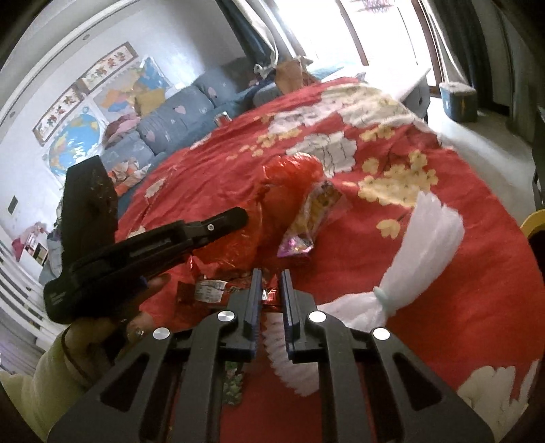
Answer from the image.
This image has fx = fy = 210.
Query: So how far away from us is the spot at pixel x=325, y=57 in this picture, in m? Round it.
Result: 1.83 meters or so.
Query: Distance from camera: which is greater, the spot at pixel x=405, y=311 or the spot at pixel x=427, y=140?
Result: I'd go with the spot at pixel x=427, y=140.
Query: Compute the depth of the red snack wrapper @ x=217, y=289 in camera coordinates. Answer in m. Round it.
Result: The depth is 0.14 meters.
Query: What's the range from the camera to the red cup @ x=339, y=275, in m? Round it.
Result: I can't tell, because I don't see any red cup.
